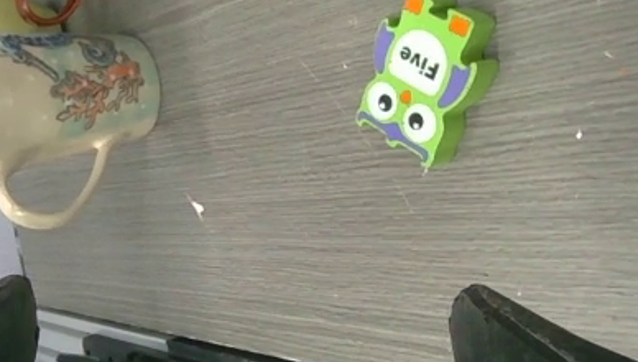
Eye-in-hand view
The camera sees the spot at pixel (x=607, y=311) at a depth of 307mm.
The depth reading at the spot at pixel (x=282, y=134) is 420mm.
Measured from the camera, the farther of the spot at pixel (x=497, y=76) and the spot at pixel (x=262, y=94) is the spot at pixel (x=262, y=94).
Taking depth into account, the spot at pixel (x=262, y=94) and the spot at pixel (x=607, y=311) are 223mm apart.
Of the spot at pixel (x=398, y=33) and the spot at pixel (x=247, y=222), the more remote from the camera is the spot at pixel (x=247, y=222).
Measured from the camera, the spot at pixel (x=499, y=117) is 325mm away.
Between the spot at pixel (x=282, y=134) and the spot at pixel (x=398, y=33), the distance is 114mm.
